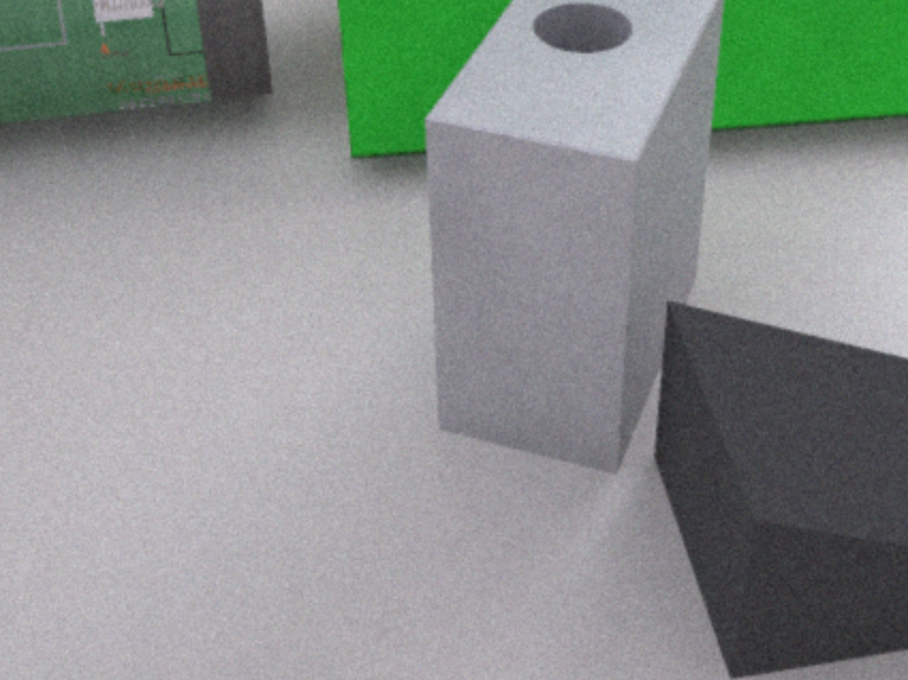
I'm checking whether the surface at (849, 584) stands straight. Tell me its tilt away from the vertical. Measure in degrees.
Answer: 0
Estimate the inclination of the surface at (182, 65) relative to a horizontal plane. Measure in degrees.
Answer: 79
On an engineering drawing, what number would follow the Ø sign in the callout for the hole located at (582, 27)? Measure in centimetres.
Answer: 2
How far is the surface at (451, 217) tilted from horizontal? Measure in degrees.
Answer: 90
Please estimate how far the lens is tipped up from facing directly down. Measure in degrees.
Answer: 48
